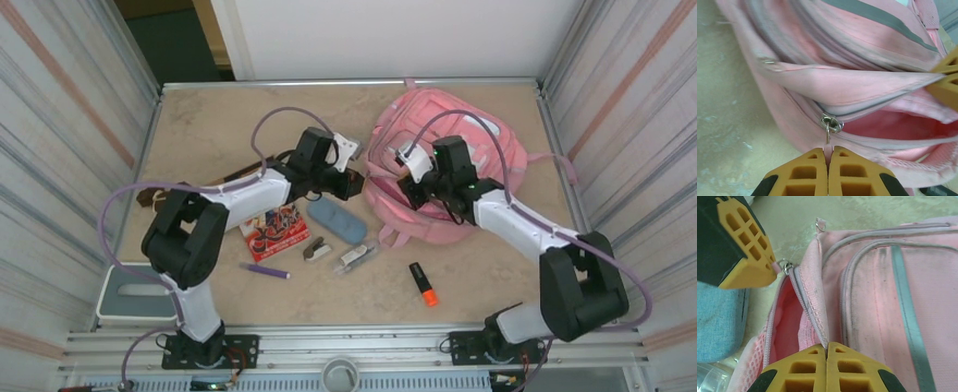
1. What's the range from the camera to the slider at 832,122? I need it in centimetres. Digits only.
9
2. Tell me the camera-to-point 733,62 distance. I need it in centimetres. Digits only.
17
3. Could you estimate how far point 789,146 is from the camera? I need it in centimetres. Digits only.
17
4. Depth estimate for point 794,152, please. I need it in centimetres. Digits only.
17
